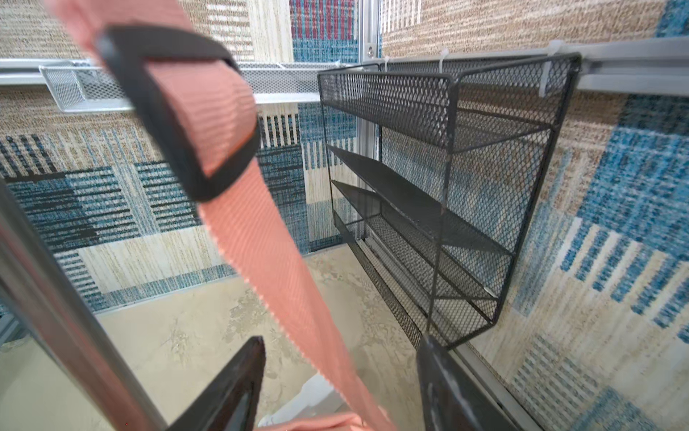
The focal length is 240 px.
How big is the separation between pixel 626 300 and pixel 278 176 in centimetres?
56.3

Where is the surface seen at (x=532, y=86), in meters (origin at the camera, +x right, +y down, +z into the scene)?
(0.174, -0.111, 0.227)

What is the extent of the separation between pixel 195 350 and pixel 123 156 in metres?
0.352

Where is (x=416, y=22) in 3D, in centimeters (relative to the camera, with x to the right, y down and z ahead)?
(11.6, -28.9, 39.1)

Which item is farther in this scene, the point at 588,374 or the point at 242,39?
the point at 242,39

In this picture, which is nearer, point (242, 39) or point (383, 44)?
point (242, 39)

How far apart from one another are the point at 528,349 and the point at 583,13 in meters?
0.352

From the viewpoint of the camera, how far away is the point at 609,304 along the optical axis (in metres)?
0.247

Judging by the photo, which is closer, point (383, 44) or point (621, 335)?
point (621, 335)

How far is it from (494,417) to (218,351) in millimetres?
455

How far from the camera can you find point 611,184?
0.747ft

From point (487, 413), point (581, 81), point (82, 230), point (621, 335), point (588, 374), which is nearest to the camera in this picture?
point (487, 413)

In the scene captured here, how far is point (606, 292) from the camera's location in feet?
0.810

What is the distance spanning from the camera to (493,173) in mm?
317

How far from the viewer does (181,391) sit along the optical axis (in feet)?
1.167

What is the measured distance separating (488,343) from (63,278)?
1.573 ft

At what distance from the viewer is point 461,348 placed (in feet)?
1.332

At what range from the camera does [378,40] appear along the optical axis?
493 millimetres

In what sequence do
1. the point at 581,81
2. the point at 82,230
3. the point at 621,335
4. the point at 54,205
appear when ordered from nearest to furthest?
the point at 581,81 < the point at 621,335 < the point at 54,205 < the point at 82,230

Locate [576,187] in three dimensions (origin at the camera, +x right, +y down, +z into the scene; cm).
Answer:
(23.7, -2.7, 25.2)

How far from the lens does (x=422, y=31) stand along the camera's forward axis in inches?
15.20

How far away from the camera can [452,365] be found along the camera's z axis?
77 millimetres

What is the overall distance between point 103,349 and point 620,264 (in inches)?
16.33
